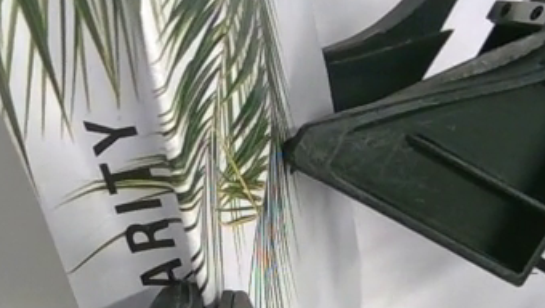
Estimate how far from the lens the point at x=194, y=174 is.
Maybe 13.0 centimeters.
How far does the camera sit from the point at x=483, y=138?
Its depth is about 21.2 centimeters.
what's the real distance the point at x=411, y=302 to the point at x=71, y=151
Close to 34.6 centimeters.
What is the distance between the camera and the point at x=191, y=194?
Around 12.8 centimeters.
